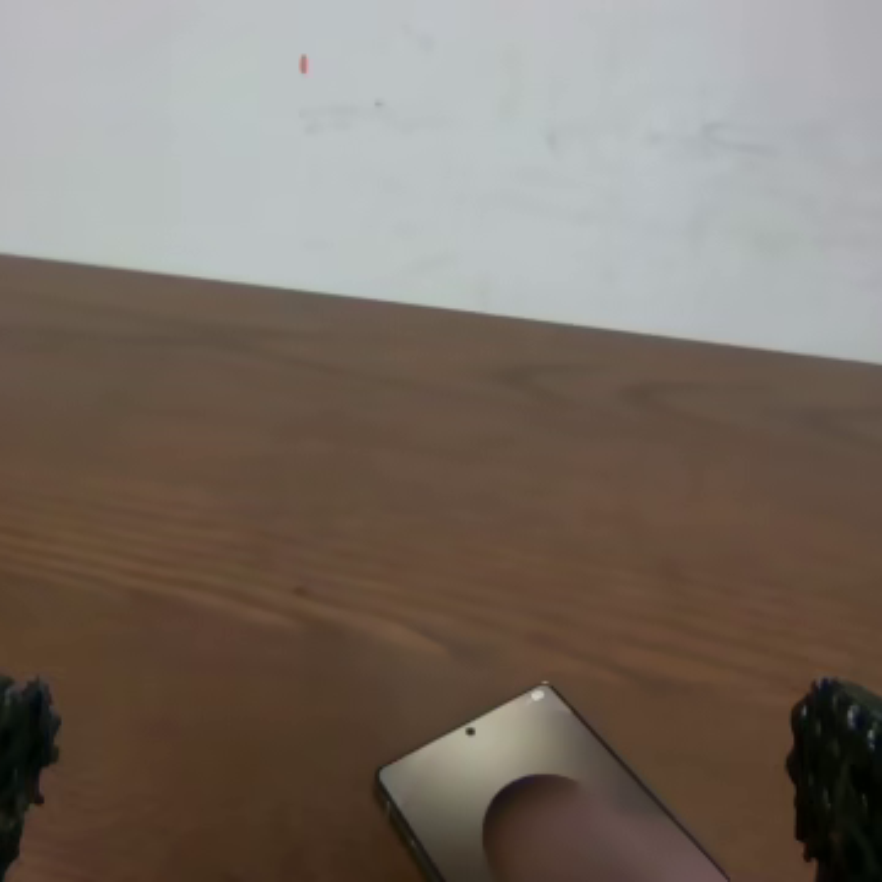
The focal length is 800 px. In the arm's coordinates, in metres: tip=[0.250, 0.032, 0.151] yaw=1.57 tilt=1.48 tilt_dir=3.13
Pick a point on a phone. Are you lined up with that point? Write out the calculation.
Phone: pixel (518, 804)
Spot straight below the gripper: below the picture
Error right in the picture ≈ 0.042 m
Error up in the picture ≈ 0.091 m
Picture right, in the arm's axes = (cos(yaw), sin(yaw)) = (cos(1.57), sin(1.57)) = (0.001, 1.000)
Picture up, in the arm's axes = (-sin(yaw), cos(yaw)) = (-1.000, 0.001)
Move = error right · picture right + error up · picture up = 0.042 · (0.001, 1.000) + 0.091 · (-1.000, 0.001) = (-0.091, 0.042) m
Target = tip + move = (0.250, 0.032) + (-0.091, 0.042) = (0.159, 0.074) m
Distance to move = √((-0.091)² + 0.042²) = 0.100 m
Lined up (within 0.02 m)? 0.100 ≥ 0.02, so no
